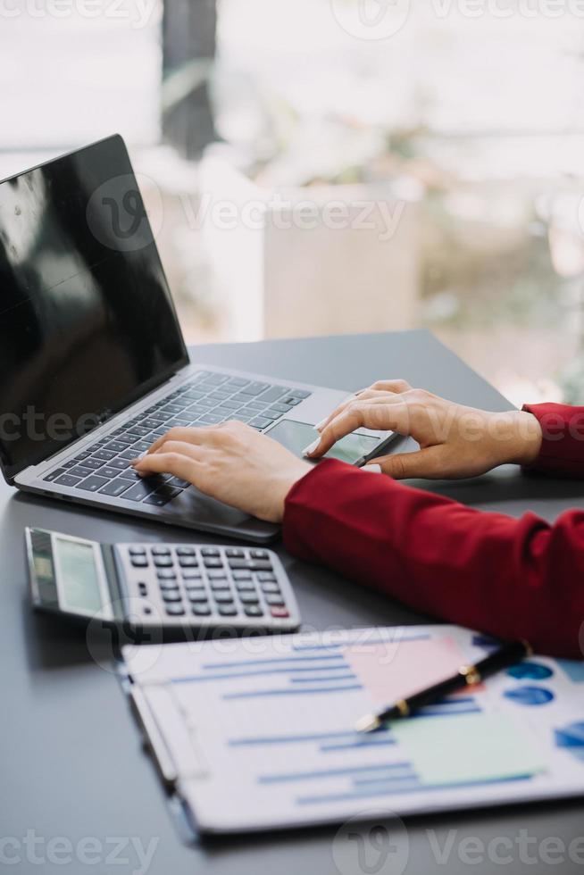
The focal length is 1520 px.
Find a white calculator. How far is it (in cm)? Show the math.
Location: (160, 585)
Edge pixels: (29, 569), (294, 598)
Apparent size = √((294 − 29)² + (598 − 569)²) = 267 px
Real size ≈ 16.1 cm
Distance = focal length × real size / apparent size = 1520 × 16.1 / 267 = 91.7 cm
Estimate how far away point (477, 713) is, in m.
0.83
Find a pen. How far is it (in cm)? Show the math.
Location: (449, 685)
Edge pixels: (356, 729), (529, 645)
Apparent size = √((529 − 356)² + (729 − 645)²) = 192 px
Real size ≈ 10.7 cm
Distance = focal length × real size / apparent size = 1520 × 10.7 / 192 = 84.7 cm
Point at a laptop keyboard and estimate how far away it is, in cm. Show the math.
Location: (158, 421)
Edge pixels: (48, 480), (303, 389)
Apparent size = √((303 − 48)² + (480 − 389)²) = 271 px
Real size ≈ 20.9 cm
Distance = focal length × real size / apparent size = 1520 × 20.9 / 271 = 117.2 cm
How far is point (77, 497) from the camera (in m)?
1.05
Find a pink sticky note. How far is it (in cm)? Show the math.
Location: (404, 666)
Edge pixels: (354, 671), (464, 659)
Apparent size = √((464 − 354)² + (671 − 659)²) = 111 px
Real size ≈ 6.3 cm
Distance = focal length × real size / apparent size = 1520 × 6.3 / 111 = 86.3 cm
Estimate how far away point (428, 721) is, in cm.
82.4
